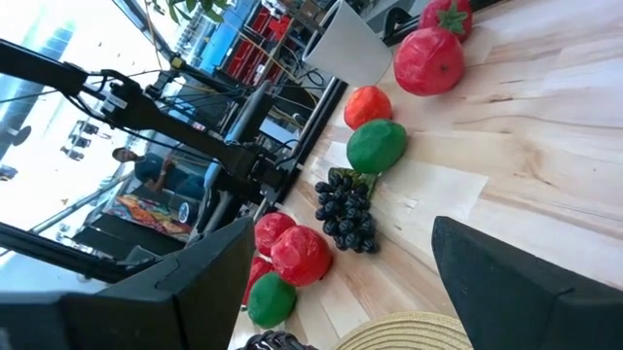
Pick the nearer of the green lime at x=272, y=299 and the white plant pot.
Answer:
The green lime
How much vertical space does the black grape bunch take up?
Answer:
56 mm
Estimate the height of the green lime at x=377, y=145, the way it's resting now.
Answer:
55 mm
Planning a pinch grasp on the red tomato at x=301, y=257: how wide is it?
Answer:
75 mm
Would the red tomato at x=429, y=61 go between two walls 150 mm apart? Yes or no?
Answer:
Yes
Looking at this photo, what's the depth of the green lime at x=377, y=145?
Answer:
397 mm
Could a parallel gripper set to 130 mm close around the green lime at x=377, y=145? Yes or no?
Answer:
Yes
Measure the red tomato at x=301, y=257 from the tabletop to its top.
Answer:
65 mm
